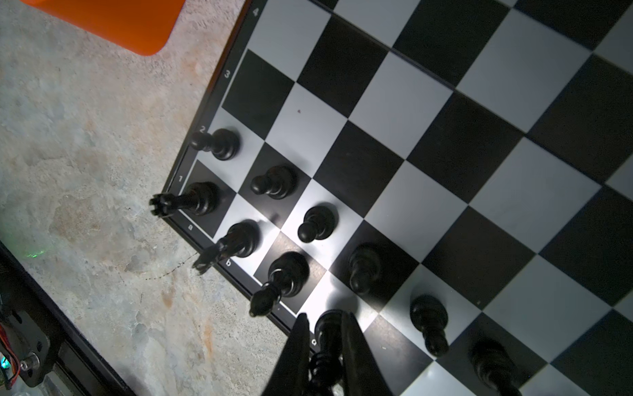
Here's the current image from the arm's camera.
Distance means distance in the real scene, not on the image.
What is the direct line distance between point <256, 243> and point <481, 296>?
About 4.3 inches
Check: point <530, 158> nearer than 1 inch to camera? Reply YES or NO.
NO
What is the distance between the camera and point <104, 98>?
About 6.8 inches
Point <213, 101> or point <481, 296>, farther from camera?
Point <213, 101>
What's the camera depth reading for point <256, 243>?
About 5.0 inches
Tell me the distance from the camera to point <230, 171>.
About 5.1 inches
